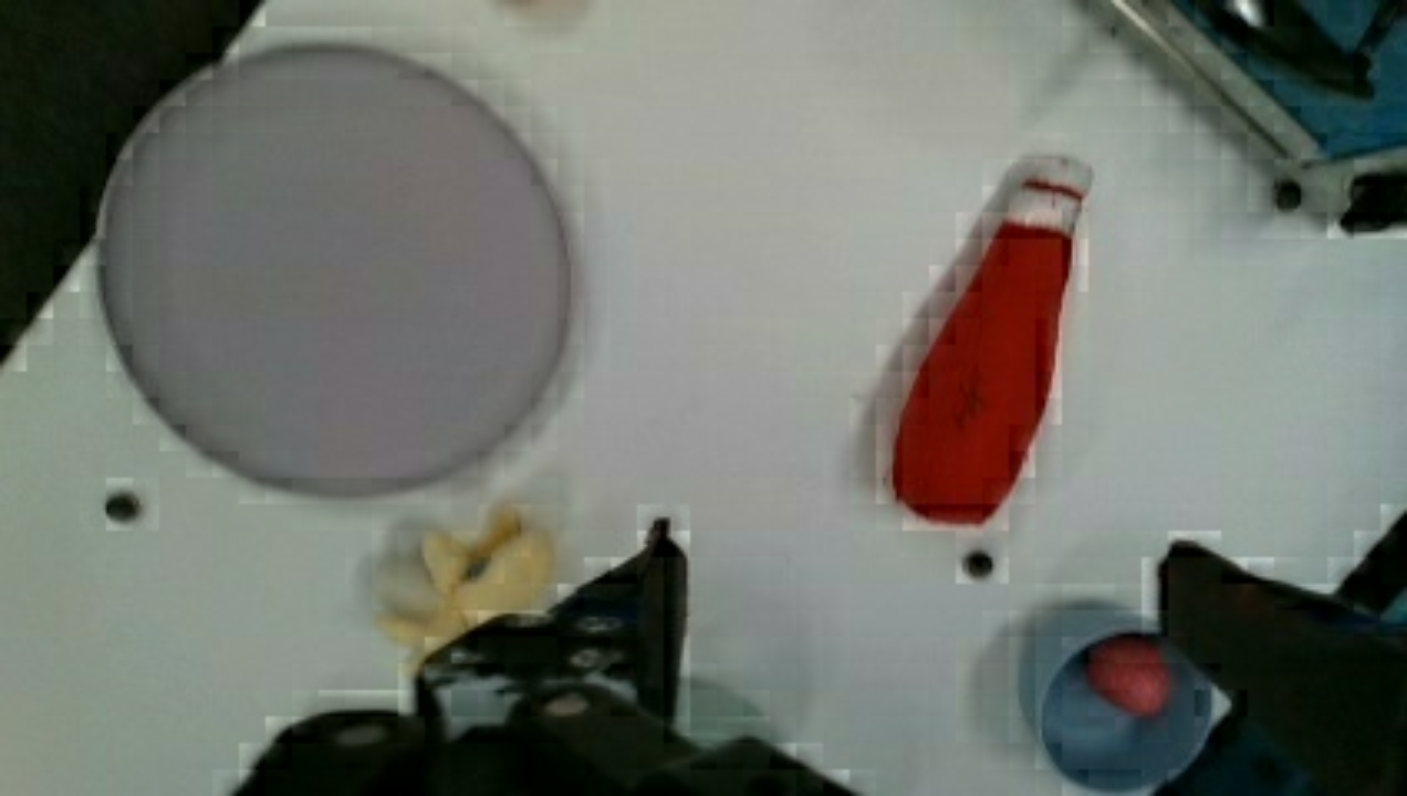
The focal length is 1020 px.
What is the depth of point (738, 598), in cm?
52.6
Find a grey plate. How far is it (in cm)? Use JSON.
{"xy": [340, 270], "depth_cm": 52.8}
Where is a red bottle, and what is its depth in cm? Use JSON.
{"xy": [973, 406], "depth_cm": 52.0}
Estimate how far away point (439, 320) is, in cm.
53.3
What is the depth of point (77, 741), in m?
0.55
